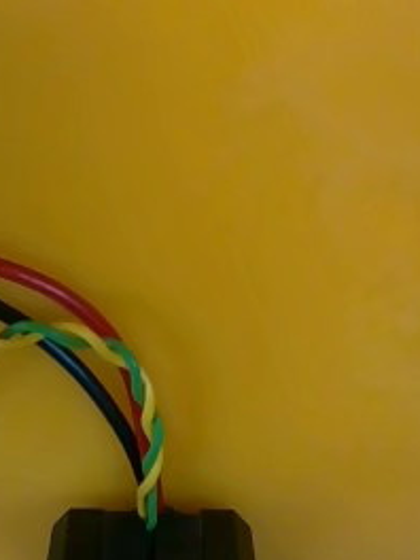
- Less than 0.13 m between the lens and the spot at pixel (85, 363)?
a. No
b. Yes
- b
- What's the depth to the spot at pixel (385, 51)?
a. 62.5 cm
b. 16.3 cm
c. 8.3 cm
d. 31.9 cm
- c
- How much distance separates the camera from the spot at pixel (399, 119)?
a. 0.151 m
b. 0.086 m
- b
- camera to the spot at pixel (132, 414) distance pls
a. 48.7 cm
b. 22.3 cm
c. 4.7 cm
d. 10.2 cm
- d
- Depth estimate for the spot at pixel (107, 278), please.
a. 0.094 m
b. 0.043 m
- a
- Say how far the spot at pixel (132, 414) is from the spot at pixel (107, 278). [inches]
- 0.7 in
